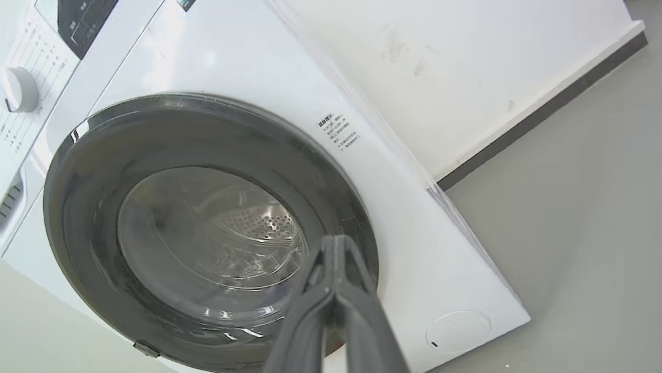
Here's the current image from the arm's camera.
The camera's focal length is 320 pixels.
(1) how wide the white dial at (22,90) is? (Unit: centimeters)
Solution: I'd estimate 3.9 cm.
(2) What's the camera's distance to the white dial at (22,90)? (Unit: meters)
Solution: 0.380 m from the camera.
